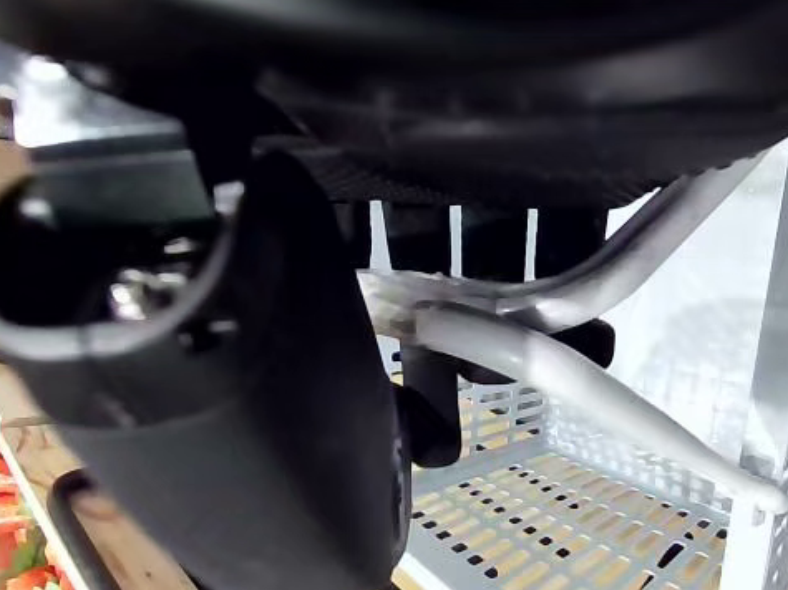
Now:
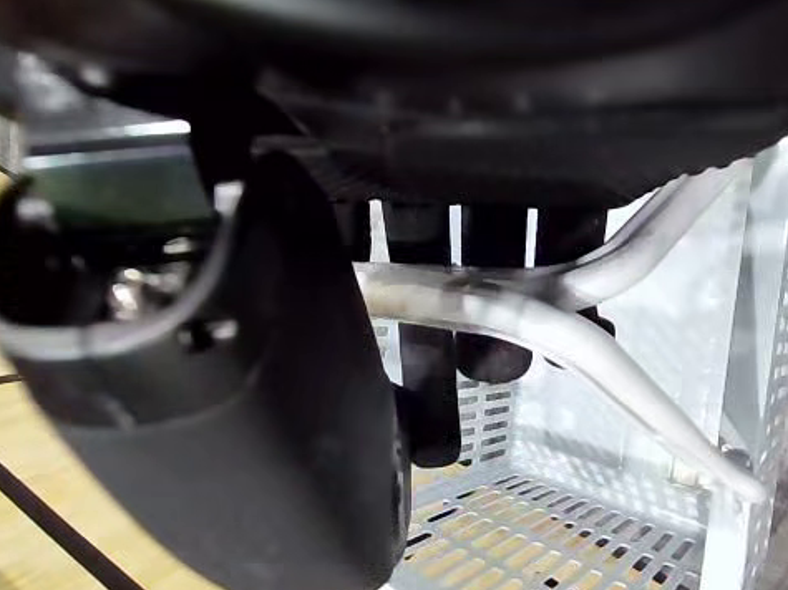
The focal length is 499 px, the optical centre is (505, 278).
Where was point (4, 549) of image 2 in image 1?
hidden
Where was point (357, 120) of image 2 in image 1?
on the gripper
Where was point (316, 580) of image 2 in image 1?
on the gripper
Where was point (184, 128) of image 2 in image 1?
moved
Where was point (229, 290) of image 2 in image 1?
on the gripper
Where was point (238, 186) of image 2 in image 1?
on the gripper
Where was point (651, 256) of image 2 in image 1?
moved
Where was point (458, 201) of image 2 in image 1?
on the gripper
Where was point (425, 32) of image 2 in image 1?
on the gripper
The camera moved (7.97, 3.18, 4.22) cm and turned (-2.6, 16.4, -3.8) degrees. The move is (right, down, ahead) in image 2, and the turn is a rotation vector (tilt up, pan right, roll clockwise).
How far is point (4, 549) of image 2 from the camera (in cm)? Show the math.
Same point in image 1: hidden, so can't triangulate
Estimated depth ~ 30.7 cm
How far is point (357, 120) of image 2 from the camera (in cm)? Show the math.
Same point in image 1: it moves with the camera, so can't triangulate
Estimated depth ~ 5.0 cm
